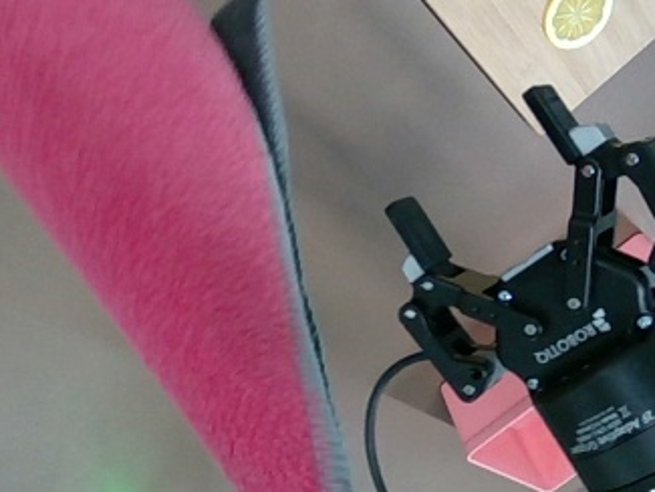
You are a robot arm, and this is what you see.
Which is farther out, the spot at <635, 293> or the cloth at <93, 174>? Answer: That would be the spot at <635, 293>.
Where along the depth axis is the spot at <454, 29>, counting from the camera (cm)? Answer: Roughly 57.4 centimeters from the viewpoint.
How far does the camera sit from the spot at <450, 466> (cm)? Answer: About 113.0 centimeters from the camera.
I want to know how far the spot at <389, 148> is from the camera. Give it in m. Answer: Estimated at 0.654 meters.
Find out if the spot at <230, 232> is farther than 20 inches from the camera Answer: No.
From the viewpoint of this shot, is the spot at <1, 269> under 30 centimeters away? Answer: No.
